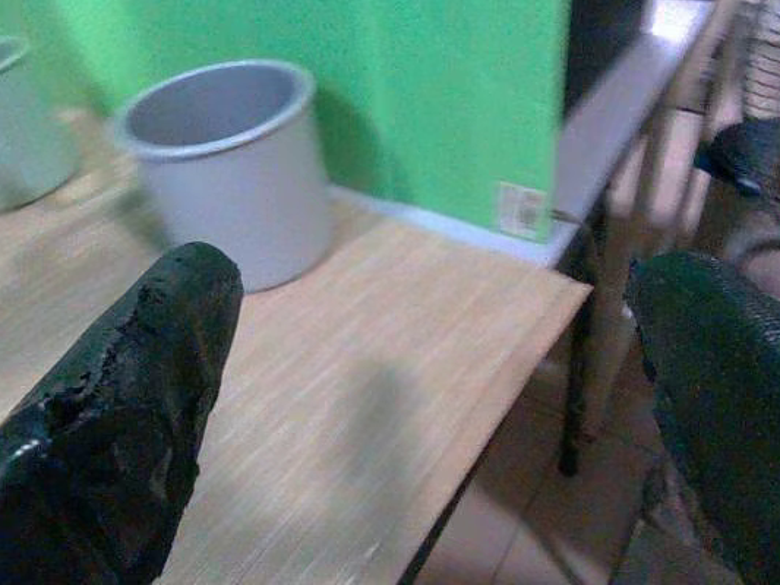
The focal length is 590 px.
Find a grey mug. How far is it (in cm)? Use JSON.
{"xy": [227, 168], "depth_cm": 21.6}
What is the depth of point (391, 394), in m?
0.21
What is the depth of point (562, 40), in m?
0.20
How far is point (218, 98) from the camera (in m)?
0.27
